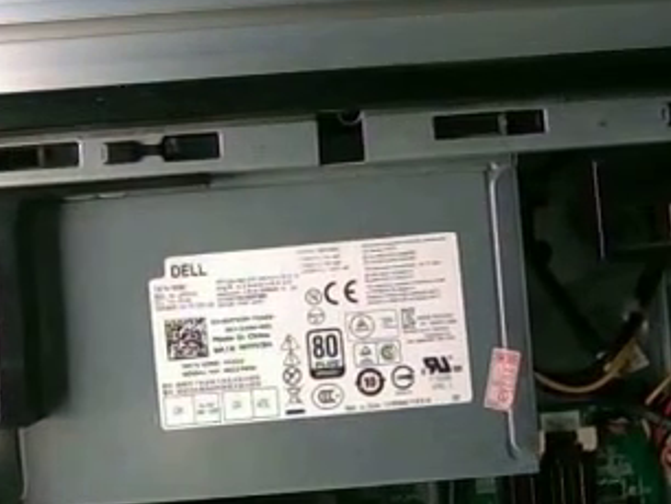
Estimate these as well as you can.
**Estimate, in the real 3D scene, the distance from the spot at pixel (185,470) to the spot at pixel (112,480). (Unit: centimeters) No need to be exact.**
around 2 cm

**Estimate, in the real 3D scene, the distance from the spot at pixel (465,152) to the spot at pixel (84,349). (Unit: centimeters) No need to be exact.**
around 10 cm

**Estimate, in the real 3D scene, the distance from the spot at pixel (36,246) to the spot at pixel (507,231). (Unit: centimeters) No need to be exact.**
around 12 cm

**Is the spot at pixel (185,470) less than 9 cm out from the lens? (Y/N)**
N

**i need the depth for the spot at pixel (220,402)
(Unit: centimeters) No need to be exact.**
around 21 cm

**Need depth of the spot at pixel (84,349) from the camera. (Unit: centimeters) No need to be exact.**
around 21 cm

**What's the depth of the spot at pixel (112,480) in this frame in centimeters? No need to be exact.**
around 21 cm

